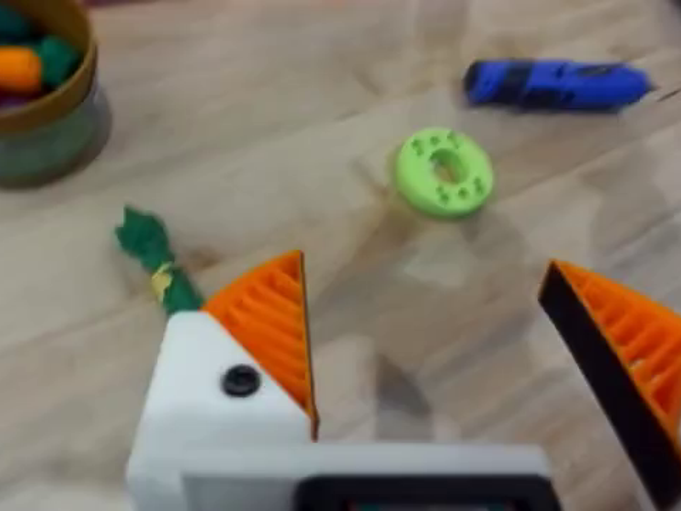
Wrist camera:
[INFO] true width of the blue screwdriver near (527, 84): 0.05 metres.
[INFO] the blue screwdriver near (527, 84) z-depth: 0.51 metres.
